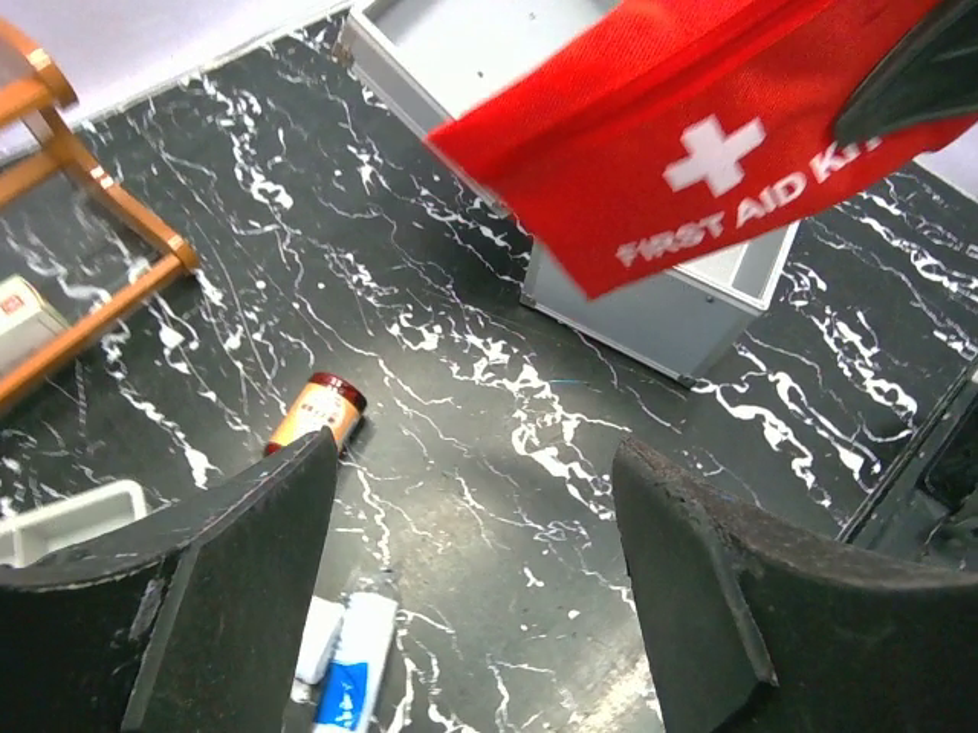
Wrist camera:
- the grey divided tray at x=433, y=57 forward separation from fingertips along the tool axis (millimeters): 352
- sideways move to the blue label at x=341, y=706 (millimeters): 74 to the left
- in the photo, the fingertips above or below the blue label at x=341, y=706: above
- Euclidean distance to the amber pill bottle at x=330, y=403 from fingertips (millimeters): 268
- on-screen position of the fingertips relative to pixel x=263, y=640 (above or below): above
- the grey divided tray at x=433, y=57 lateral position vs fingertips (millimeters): 32 to the left
